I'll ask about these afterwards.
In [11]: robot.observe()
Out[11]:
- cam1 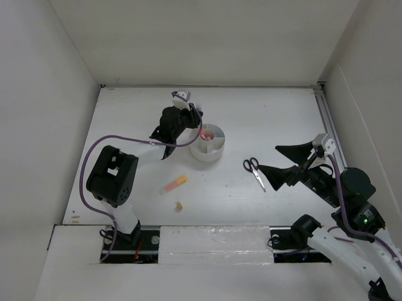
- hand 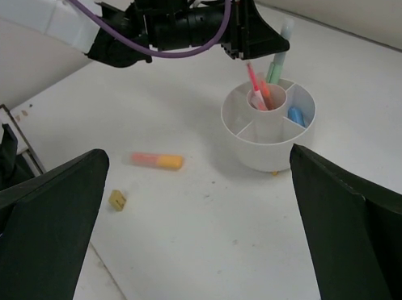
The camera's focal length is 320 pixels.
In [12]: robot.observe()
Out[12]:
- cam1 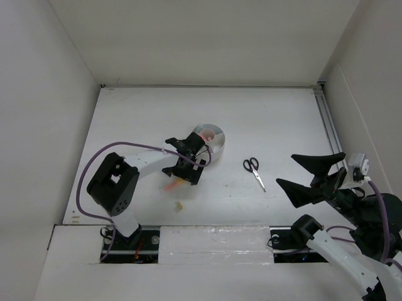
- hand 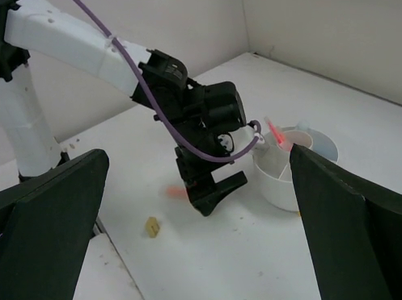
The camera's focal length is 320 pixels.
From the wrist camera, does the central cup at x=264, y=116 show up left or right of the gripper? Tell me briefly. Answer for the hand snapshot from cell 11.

Going by the photo, right.

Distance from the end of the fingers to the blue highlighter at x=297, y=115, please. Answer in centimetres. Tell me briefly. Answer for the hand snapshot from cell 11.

About 39.5 cm straight-line.

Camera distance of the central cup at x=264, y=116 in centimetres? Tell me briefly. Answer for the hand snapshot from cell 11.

I'd estimate 47.8 cm.

